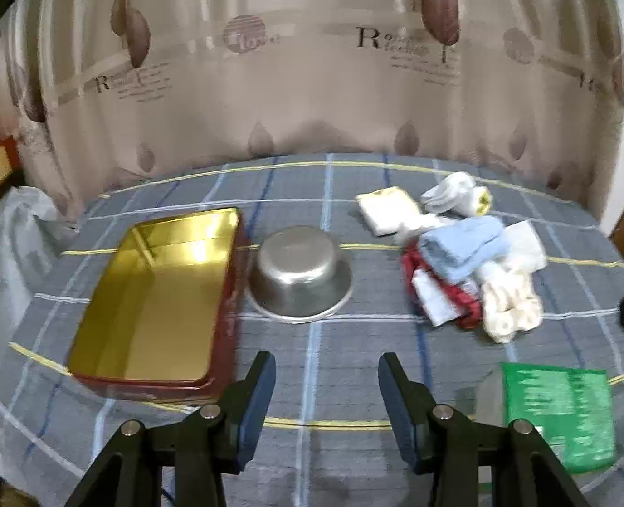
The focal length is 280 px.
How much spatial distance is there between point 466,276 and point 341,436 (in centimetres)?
20.1

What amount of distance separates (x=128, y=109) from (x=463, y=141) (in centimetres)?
71.8

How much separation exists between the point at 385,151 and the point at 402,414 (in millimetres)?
535

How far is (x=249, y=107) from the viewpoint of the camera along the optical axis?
18.38 inches

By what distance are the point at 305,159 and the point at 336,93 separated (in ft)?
0.473

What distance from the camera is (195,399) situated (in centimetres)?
19.7

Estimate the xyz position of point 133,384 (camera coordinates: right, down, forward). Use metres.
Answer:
(-0.152, 0.103, 0.178)

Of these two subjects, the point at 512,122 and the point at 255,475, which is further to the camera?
the point at 512,122

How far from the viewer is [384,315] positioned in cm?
27.1

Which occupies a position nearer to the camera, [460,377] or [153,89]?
[460,377]

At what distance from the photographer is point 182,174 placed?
0.555 meters

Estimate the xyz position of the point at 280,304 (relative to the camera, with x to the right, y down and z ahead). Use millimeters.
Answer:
(-32, 51, 276)

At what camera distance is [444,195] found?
36.0cm

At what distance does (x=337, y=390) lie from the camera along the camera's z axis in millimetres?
215

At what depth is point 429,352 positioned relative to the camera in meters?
0.234

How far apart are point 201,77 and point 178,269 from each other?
0.357 meters

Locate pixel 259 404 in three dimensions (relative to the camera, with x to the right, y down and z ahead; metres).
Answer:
(-0.019, 0.051, 0.083)

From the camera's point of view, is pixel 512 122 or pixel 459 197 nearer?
pixel 459 197

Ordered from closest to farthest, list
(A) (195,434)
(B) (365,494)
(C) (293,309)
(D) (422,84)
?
(A) (195,434) < (B) (365,494) < (C) (293,309) < (D) (422,84)

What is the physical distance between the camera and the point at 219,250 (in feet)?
1.175

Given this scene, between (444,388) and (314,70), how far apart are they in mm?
511

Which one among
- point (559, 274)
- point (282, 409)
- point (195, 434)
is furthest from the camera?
point (559, 274)

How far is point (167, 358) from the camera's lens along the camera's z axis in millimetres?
246
